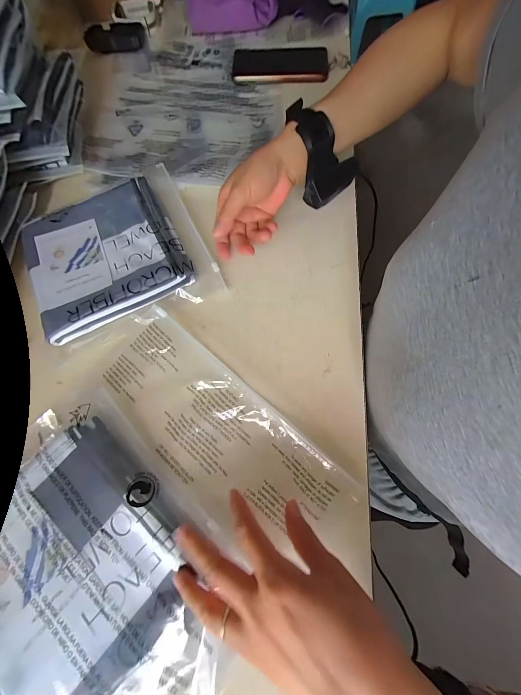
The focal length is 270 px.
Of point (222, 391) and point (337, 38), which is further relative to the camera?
point (337, 38)

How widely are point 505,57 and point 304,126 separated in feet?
0.541

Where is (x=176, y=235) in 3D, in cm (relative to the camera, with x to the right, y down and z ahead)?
(-10.9, -14.5, 34.7)

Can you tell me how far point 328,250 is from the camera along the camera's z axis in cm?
34.5

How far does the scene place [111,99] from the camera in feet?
1.555

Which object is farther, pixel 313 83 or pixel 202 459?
pixel 313 83

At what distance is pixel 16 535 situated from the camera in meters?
0.237

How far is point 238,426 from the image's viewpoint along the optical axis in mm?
267

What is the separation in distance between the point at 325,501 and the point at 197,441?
5.20 inches

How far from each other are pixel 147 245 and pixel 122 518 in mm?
299

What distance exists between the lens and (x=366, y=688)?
13.6 centimetres

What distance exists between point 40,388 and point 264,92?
577mm

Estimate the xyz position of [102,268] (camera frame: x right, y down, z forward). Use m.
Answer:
(-0.201, -0.101, 0.341)

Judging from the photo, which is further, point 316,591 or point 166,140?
point 166,140

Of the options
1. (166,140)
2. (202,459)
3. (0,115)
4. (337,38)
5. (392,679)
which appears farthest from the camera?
(337,38)

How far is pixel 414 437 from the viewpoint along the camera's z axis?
0.189 m

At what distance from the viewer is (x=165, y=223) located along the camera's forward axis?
355 millimetres

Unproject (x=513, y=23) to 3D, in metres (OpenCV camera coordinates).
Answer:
(0.191, -0.245, 0.203)

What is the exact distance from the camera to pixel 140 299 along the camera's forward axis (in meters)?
0.321

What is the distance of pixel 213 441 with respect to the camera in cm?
26.7

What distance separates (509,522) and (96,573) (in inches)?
11.94

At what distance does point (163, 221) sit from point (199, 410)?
0.254m

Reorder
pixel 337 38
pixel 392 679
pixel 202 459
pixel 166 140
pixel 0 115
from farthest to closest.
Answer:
pixel 337 38
pixel 166 140
pixel 0 115
pixel 202 459
pixel 392 679
